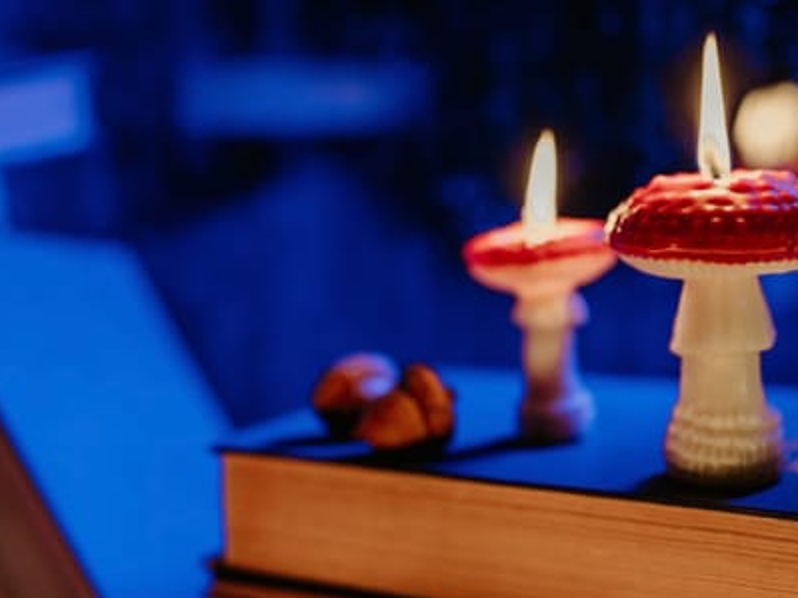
The span of the white mushroom stem located at (723, 383) along its longest direction is 6 cm.
The camera is separated from the white mushroom stem located at (723, 383) by 49 cm.
